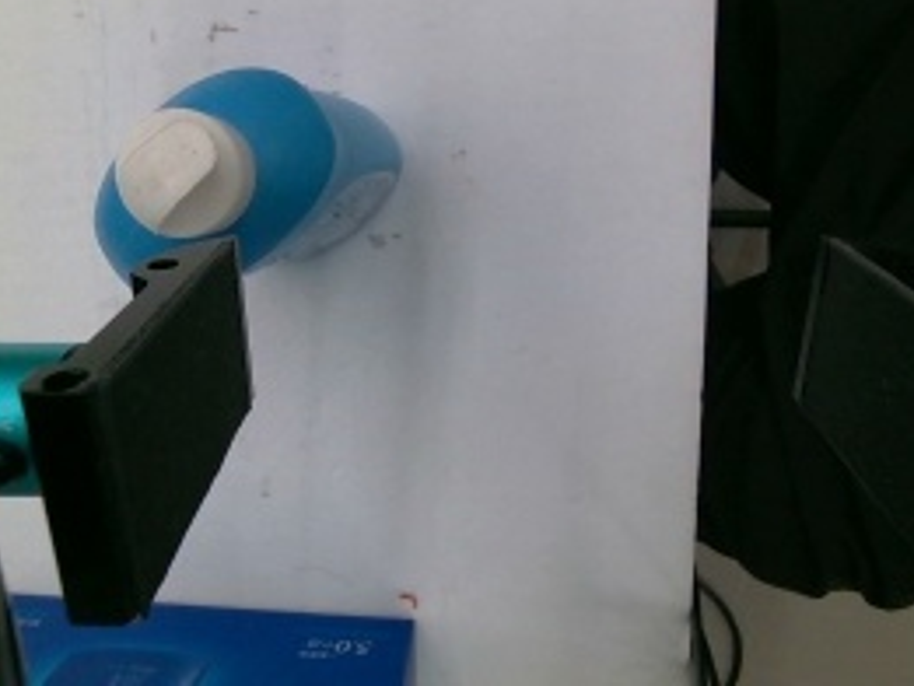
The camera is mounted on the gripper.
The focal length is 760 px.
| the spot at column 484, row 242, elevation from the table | 0.0 centimeters |
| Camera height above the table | 38.1 centimeters |
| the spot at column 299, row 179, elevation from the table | 16.4 centimeters |
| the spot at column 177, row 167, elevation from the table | 19.3 centimeters |
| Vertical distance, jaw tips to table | 26.8 centimeters |
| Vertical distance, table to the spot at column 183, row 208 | 19.0 centimeters |
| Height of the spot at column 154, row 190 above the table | 19.2 centimeters |
